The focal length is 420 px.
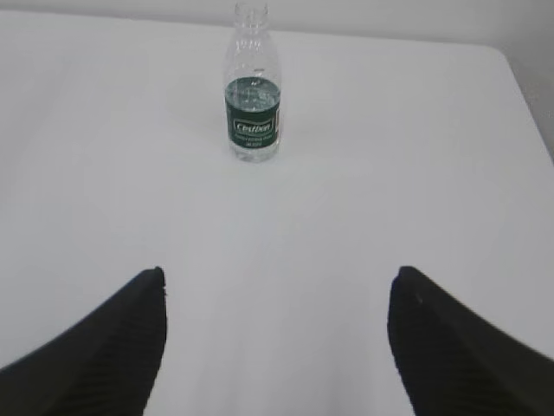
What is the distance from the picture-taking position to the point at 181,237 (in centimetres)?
41.2

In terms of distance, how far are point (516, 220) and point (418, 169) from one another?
0.359 feet

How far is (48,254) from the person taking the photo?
15.57 inches

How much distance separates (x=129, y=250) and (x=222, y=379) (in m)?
0.149

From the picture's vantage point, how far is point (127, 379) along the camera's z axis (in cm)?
8.9

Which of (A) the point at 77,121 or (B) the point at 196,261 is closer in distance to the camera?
(B) the point at 196,261

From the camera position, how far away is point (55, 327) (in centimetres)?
35.3

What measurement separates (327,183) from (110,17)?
1.466 feet

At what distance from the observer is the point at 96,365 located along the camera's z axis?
7.7cm

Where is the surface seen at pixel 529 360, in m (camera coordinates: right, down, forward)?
(0.043, 0.029, 0.074)

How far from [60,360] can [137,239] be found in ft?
1.142

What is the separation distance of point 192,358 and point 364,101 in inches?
14.75

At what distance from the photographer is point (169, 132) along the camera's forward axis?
1.651 ft

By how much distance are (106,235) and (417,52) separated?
0.496 m

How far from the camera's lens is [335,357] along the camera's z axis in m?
0.345

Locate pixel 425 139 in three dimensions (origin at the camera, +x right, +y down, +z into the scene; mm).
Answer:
(175, -63, 510)

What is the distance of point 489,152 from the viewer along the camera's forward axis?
0.497 meters

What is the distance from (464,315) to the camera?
0.090 m

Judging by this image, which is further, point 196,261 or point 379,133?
point 379,133

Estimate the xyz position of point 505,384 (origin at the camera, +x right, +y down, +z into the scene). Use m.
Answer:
(0.037, 0.031, 0.069)

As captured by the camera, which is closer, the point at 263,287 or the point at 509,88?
the point at 263,287
